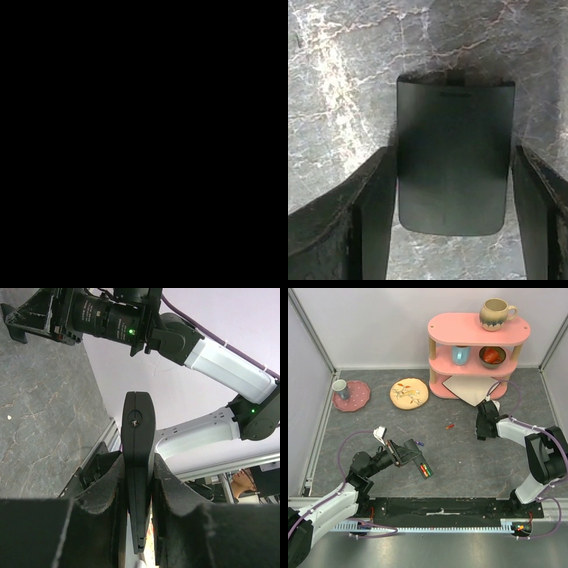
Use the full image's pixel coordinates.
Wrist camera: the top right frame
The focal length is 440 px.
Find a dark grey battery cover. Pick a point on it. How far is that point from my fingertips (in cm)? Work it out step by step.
Where the fingertips would meet: pixel (452, 158), depth ~ 14.9 cm
Dark grey battery cover: pixel (453, 127), depth ~ 14.0 cm
Forward = object depth - fingertip depth = 14.0 - 14.9 = -0.9 cm
Right of the fingertips ~ 0.0 cm
Down from the fingertips ~ -1.1 cm
Distance = sqrt(forward**2 + right**2 + down**2) = sqrt((-0.9)**2 + 0.0**2 + (-1.1)**2) = 1.4 cm
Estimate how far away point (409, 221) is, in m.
0.16
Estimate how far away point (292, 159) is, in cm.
15.6
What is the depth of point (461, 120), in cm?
14.0
